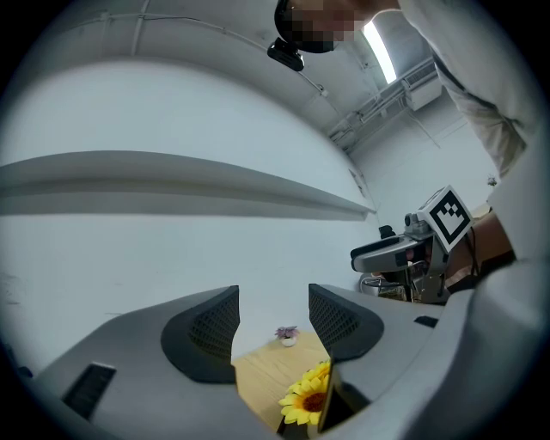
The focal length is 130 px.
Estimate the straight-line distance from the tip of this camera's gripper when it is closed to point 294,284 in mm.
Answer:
628

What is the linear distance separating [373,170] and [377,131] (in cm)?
105.5

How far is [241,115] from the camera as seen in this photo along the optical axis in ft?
2.268

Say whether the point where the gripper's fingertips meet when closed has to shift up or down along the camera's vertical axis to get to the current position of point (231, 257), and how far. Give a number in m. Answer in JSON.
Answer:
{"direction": "down", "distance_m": 0.101}

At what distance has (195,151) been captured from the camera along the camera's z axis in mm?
405

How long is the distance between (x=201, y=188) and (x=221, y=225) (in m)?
0.199

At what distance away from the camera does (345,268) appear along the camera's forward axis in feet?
3.413

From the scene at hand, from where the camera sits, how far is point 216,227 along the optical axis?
20.69 inches

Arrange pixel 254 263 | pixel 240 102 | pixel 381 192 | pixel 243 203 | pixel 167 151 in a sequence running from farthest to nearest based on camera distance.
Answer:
pixel 381 192 → pixel 240 102 → pixel 243 203 → pixel 254 263 → pixel 167 151

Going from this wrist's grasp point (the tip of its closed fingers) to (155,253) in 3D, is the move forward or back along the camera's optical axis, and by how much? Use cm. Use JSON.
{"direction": "forward", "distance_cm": 24.1}

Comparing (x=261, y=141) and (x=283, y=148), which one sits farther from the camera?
(x=283, y=148)

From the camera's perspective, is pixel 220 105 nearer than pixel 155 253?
No

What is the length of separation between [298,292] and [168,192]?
0.799m

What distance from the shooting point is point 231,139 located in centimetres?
54.6

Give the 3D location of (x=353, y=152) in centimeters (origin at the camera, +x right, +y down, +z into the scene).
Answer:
(201.6, -175.0, 277.3)

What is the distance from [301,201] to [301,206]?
0.051 metres

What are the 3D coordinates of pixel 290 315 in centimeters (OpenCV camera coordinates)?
(8.3, 48.4, 56.8)

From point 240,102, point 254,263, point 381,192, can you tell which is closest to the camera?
point 254,263

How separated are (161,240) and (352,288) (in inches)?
55.80

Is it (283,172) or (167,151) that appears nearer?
(167,151)

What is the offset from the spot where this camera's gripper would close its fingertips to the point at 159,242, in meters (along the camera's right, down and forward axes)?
(-0.422, 0.025, 0.260)

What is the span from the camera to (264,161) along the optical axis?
2.055 feet

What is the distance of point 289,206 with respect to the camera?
2.856 feet

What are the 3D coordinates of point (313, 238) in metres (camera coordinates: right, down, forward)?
(0.277, 0.127, 0.902)

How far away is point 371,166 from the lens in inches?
97.28

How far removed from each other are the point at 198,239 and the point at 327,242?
2.988 feet

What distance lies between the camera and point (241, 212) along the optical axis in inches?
24.72
